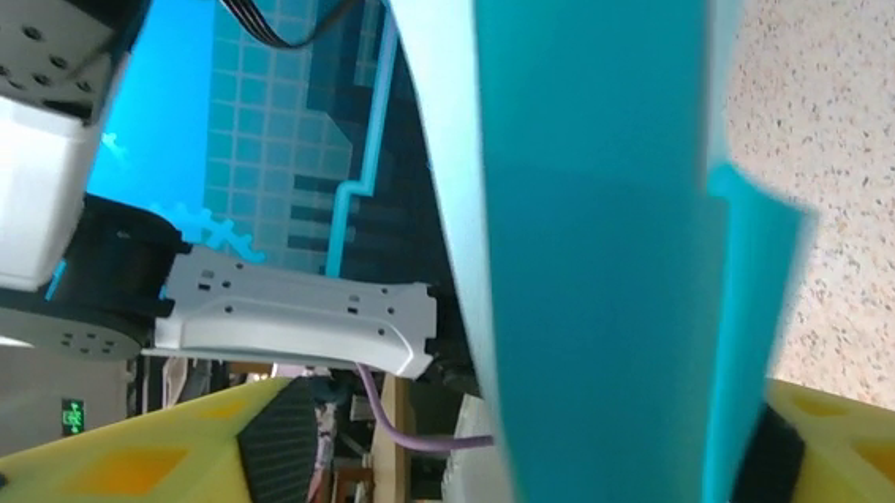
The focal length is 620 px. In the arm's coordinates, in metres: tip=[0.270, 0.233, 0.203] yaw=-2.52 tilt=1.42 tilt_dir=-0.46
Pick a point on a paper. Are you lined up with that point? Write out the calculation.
Paper: pixel (600, 187)
Spot straight below the gripper: right of the image
Gap right in the image ~ 0.047 m, after correcting for the viewing angle (in raw pixels, the point is left of the landing spot)
Gap up in the image ~ 0.008 m
Image right, in the arm's axes = (cos(yaw), sin(yaw)) = (cos(-2.52), sin(-2.52)) = (-0.813, -0.582)
Image up, in the arm's axes = (-sin(yaw), cos(yaw)) = (0.582, -0.813)
Move = gap right * image right + gap up * image up = 0.047 * (-0.813, -0.582) + 0.008 * (0.582, -0.813) = (-0.034, -0.034) m
Goal = tip + move = (0.270, 0.233) + (-0.034, -0.034) = (0.236, 0.199) m
Length of the move = sqrt((-0.034)**2 + (-0.034)**2) = 0.048 m
Lined up (within 0.02 m)? 0.048 >= 0.02, so no
